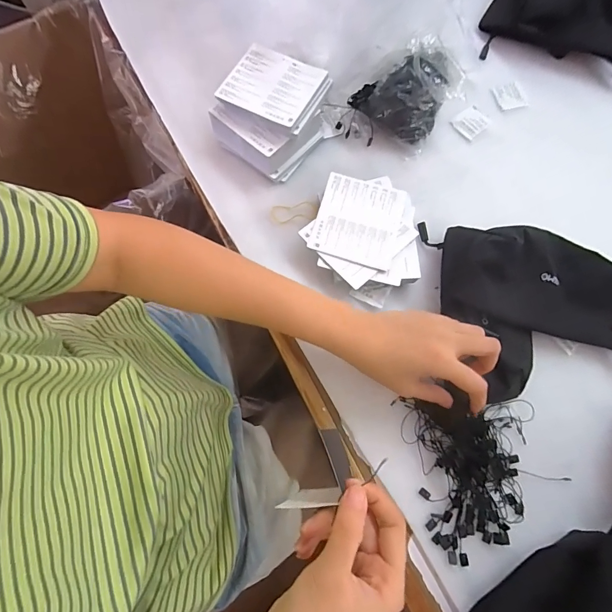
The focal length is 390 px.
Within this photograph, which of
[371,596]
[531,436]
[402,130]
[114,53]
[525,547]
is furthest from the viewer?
[114,53]

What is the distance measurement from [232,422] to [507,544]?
0.305 metres

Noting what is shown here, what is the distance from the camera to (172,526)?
32.5 cm

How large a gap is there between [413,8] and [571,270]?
34.2 centimetres

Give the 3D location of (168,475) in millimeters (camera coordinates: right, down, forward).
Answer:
(-117, 144, 328)

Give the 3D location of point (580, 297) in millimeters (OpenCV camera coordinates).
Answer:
(282, -8, 397)

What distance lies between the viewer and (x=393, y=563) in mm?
244

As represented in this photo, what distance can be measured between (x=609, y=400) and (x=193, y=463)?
1.391ft

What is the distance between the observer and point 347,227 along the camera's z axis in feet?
1.398

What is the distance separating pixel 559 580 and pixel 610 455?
0.457ft

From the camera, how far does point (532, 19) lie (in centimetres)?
52.0

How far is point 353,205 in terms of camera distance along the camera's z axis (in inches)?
17.13

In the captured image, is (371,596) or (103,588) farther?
(103,588)

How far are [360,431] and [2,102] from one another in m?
0.930

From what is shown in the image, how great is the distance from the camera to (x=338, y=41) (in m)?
0.451

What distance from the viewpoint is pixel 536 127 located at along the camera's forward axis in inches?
19.91

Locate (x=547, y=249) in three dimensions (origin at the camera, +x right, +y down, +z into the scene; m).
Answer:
(0.245, -0.058, 0.392)

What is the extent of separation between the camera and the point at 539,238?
1.280ft

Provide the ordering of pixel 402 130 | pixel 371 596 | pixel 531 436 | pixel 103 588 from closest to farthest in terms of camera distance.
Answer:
pixel 371 596 < pixel 103 588 < pixel 531 436 < pixel 402 130

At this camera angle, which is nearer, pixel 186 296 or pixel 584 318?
pixel 186 296

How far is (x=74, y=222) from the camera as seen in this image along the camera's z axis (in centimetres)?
26.3

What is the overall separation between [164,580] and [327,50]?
574mm

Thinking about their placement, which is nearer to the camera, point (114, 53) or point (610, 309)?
point (610, 309)
